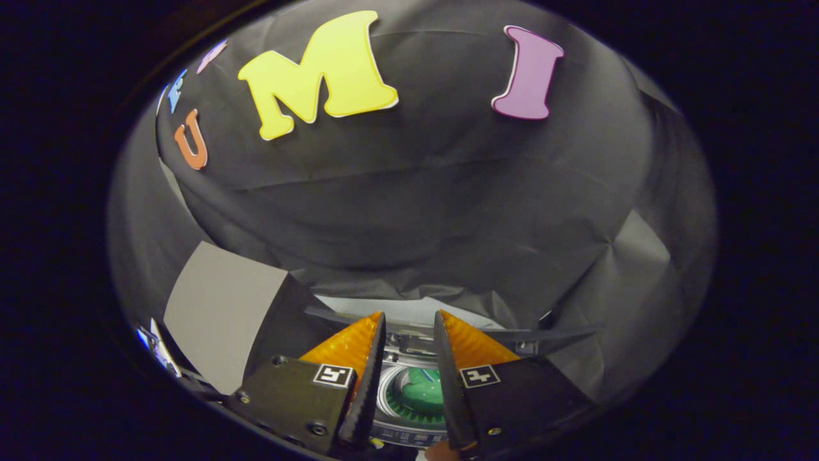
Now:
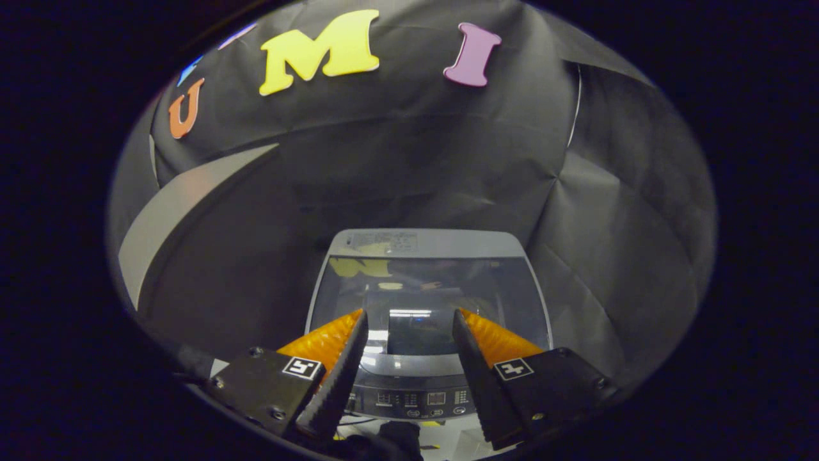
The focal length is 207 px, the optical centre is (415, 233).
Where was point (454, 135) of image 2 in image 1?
[504, 184]
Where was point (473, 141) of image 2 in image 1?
[526, 191]
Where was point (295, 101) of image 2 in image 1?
[306, 147]
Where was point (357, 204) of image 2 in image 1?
[396, 244]
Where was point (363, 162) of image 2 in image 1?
[399, 210]
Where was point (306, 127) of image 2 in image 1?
[327, 175]
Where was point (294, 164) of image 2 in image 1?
[324, 207]
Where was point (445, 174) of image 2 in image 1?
[490, 223]
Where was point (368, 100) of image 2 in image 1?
[396, 146]
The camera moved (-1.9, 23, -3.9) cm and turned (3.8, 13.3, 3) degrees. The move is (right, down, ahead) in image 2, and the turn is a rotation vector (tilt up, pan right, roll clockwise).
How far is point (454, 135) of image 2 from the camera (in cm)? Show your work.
Same point in image 1: (504, 184)
Lens distortion: too large to triangulate
Depth by eye ~ 56.2 cm
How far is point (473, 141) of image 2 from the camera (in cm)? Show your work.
Same point in image 1: (526, 191)
Lens distortion: too large to triangulate
Depth by eye ~ 57.6 cm
